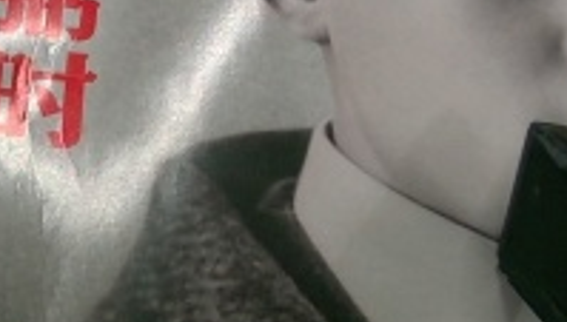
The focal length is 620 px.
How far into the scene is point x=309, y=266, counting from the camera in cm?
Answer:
9.2
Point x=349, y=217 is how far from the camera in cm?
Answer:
9.5
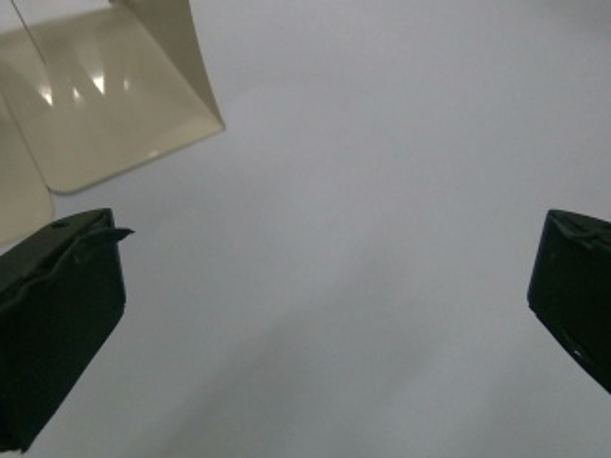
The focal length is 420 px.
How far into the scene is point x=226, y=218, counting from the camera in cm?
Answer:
18.4
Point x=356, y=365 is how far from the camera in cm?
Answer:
15.3
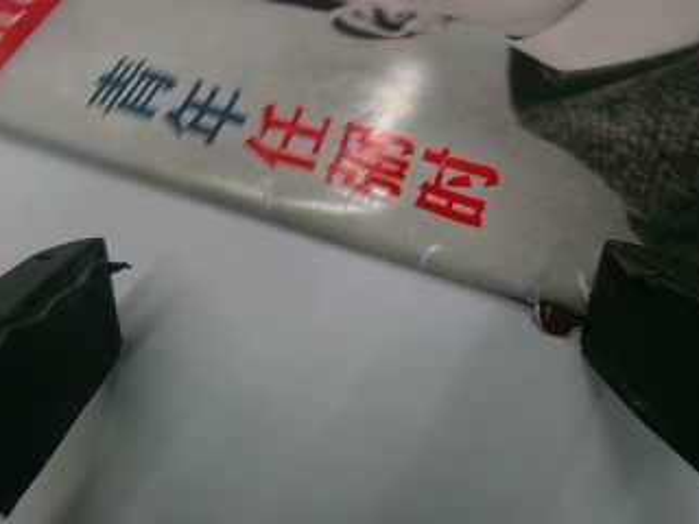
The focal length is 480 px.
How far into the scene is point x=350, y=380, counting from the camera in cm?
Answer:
9.6
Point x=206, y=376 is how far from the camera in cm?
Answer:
9.4
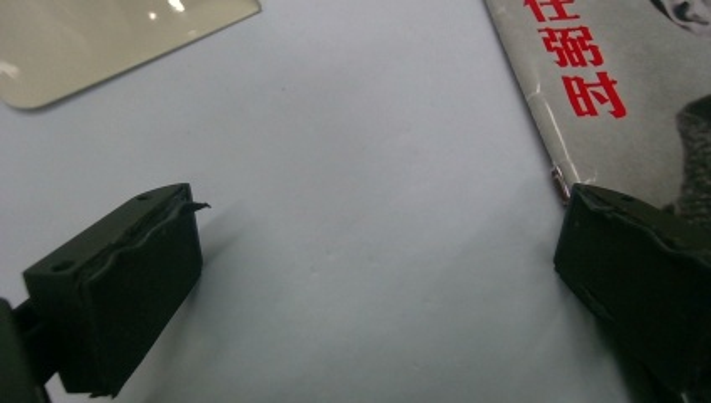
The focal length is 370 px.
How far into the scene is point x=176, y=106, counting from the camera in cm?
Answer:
11.5
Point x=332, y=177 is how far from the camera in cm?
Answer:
10.7
